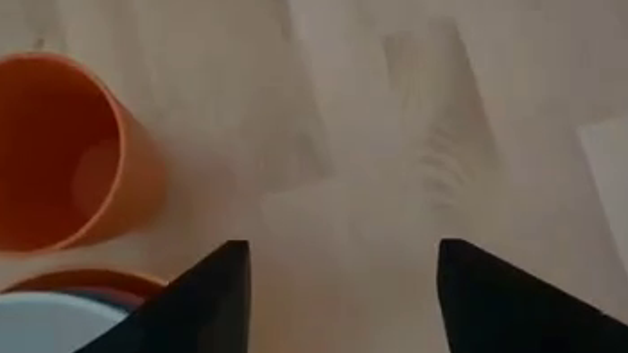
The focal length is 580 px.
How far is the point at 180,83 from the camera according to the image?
1.043ft

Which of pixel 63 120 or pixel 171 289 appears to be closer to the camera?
pixel 171 289

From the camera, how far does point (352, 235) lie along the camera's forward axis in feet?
0.999

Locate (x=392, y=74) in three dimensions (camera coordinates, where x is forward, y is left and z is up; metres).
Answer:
(0.315, -0.042, 0.055)

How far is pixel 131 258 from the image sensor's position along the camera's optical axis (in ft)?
1.005

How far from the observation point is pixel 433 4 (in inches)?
12.58

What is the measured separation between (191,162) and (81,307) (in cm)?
12.7

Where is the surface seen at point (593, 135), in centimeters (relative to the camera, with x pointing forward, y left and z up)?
(30.8, -14.5, 2.2)

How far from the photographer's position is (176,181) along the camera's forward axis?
311 mm

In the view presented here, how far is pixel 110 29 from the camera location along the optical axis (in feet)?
1.061

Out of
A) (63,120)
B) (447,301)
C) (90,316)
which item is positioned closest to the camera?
(447,301)

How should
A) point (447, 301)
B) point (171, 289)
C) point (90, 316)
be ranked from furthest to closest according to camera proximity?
point (90, 316) > point (447, 301) > point (171, 289)

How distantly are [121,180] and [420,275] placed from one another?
162 millimetres

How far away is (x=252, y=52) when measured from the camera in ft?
1.046

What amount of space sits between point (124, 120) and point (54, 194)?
0.103m

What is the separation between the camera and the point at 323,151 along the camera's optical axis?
310 mm

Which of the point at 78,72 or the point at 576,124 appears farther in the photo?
the point at 576,124

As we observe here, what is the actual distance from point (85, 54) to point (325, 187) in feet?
0.509

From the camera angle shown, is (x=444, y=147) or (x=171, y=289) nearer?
(x=171, y=289)

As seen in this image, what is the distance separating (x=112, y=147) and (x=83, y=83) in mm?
84

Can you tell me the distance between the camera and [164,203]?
30.9 centimetres

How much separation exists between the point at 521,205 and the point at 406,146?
2.59 inches

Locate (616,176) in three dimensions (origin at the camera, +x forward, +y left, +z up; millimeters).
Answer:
(304, -155, 0)
